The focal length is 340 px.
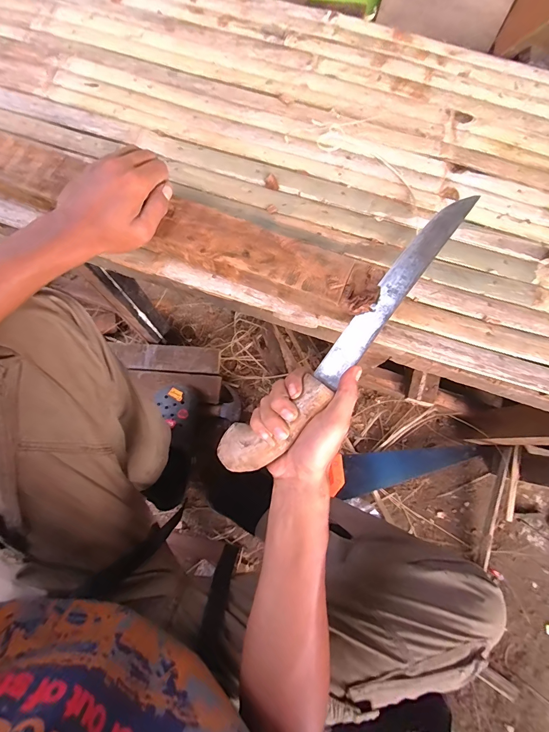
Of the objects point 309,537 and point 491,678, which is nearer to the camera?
point 309,537

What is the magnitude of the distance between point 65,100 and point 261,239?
0.356 m

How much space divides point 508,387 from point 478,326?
8.6 cm

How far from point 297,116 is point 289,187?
11.5cm

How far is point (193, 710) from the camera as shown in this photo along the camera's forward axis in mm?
264

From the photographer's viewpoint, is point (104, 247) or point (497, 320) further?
point (497, 320)

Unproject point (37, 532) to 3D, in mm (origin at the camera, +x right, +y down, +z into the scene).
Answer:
(-248, 174, 355)

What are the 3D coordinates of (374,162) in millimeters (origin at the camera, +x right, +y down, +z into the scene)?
(127, -259, 431)

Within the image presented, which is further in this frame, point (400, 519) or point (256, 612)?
point (400, 519)

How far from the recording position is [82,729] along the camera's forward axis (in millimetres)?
214

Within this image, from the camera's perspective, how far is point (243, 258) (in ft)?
1.166

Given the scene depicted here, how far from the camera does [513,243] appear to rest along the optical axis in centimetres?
40.9

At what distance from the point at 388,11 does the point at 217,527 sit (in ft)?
4.671

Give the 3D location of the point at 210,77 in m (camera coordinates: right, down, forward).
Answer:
(-0.089, -0.398, 0.468)

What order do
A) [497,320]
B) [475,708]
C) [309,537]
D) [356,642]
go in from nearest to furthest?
1. [309,537]
2. [497,320]
3. [356,642]
4. [475,708]

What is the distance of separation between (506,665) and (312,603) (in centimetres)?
67.9

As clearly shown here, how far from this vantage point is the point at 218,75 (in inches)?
18.50

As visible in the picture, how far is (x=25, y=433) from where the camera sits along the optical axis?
13.37 inches

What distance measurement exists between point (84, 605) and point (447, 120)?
697mm

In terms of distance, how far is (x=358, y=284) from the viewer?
349mm

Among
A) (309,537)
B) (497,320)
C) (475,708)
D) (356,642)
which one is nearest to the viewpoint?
(309,537)

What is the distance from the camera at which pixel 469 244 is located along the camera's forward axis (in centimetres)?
40.8

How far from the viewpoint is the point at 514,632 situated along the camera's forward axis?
701mm
